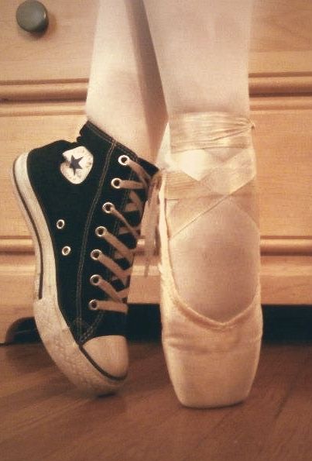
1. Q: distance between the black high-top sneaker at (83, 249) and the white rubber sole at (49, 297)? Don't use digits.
five centimetres
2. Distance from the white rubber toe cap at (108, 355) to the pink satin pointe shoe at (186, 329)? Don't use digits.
eight centimetres
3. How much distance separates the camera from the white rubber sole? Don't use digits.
seventy-one centimetres
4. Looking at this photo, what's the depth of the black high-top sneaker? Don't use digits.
seventy centimetres
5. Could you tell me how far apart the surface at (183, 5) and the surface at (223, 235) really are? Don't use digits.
eighteen centimetres
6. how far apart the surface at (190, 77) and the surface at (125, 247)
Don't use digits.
sixteen centimetres
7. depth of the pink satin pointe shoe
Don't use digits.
sixty-six centimetres
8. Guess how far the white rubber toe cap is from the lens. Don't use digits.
sixty-nine centimetres
